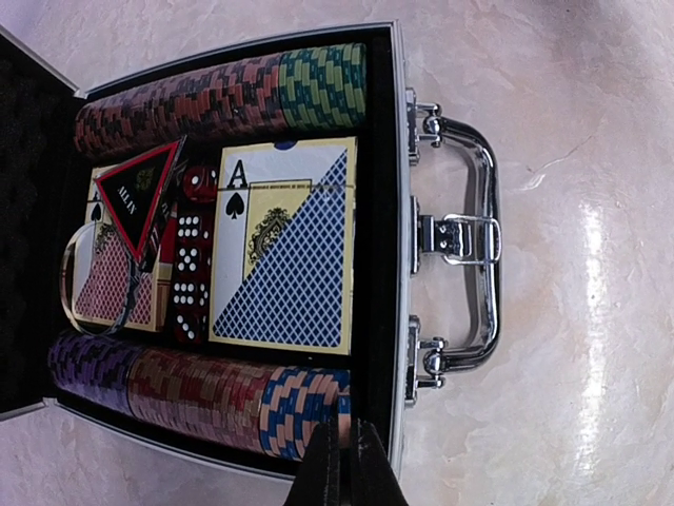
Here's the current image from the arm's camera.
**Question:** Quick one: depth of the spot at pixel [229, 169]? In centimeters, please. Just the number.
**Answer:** 16.4

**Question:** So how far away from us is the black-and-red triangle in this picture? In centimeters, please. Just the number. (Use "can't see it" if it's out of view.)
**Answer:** 16.3

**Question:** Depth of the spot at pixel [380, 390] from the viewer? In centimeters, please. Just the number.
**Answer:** 13.0

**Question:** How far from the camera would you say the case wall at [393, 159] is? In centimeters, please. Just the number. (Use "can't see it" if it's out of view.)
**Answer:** 14.0

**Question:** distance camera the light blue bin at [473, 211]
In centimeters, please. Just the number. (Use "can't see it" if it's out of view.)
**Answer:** can't see it

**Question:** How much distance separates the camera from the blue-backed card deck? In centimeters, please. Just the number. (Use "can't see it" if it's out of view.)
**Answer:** 15.2

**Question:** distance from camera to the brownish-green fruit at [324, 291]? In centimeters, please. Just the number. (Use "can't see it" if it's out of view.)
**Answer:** can't see it

